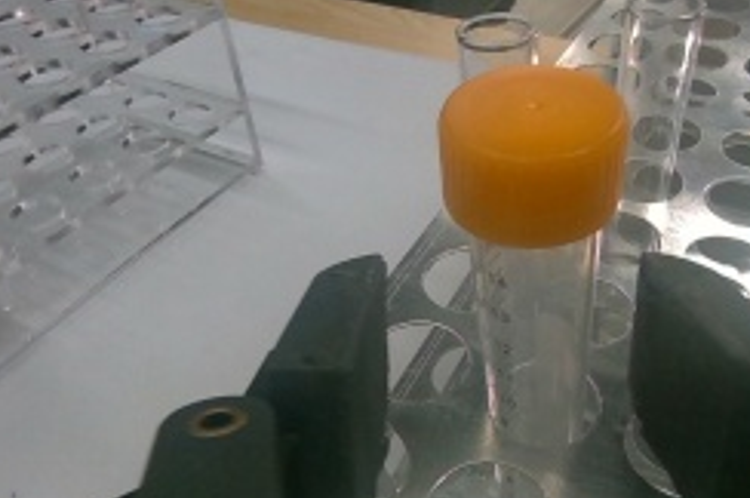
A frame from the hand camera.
Would you mind estimating how wide the orange cap is? Approx. 1.9 cm.
I'd like the distance from the camera to the orange cap. Approx. 7.0 cm.
